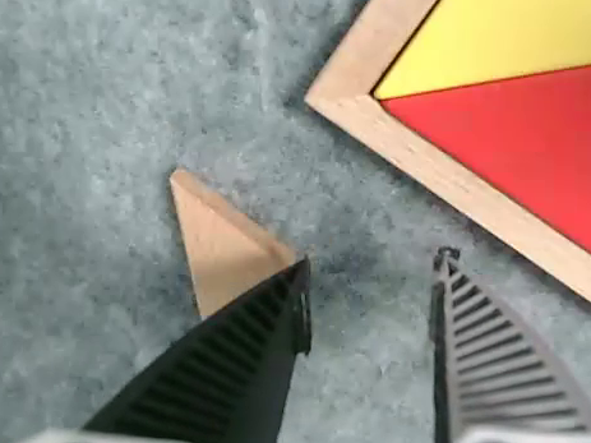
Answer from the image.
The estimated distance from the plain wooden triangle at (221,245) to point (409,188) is 4.7 centimetres.
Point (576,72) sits 10.6 centimetres from the camera.
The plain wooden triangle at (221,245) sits 14.0 centimetres from the camera.
